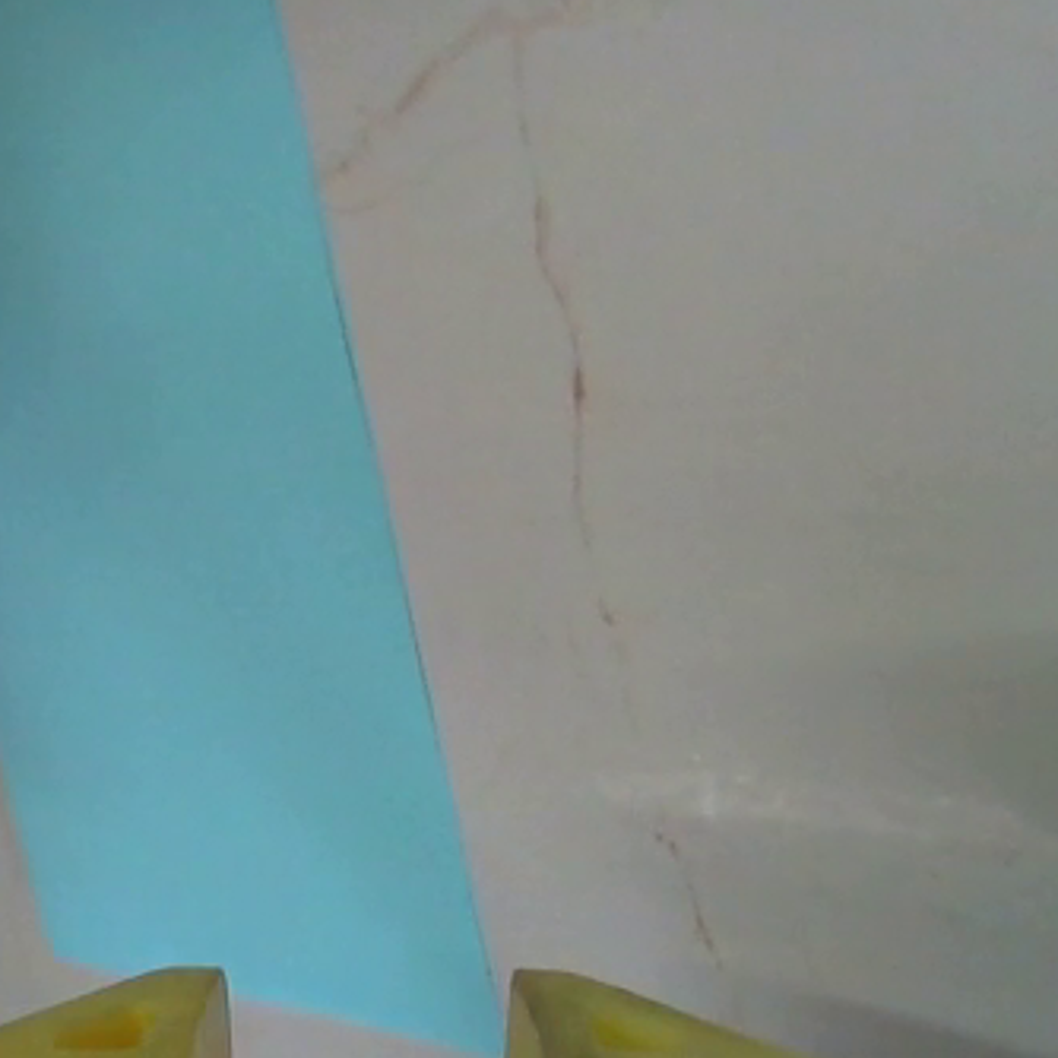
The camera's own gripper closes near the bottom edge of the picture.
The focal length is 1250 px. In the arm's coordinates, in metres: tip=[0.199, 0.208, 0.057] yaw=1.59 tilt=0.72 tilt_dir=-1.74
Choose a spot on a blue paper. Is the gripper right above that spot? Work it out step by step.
Blue paper: at (45, 61)
Going straight down, the gripper lands at: (669, 797)
Error right in the picture ≈ -0.095 m
Error up in the picture ≈ 0.073 m
Picture right, in the arm's axes = (cos(yaw), sin(yaw)) = (cos(1.59), sin(1.59)) = (-0.019, 1.000)
Picture up, in the arm's axes = (-sin(yaw), cos(yaw)) = (-1.000, -0.019)
Move = error right × picture right + error up × picture up = -0.095 × (-0.019, 1.000) + 0.073 × (-1.000, -0.019) = (-0.071, -0.096) m
New position = tip + move = (0.199, 0.208) + (-0.071, -0.096) = (0.128, 0.112) m
Length of the move = √((-0.071)² + (-0.096)²) = 0.119 m
Lined up (within 0.02 m)? 0.119 ≥ 0.02, so no
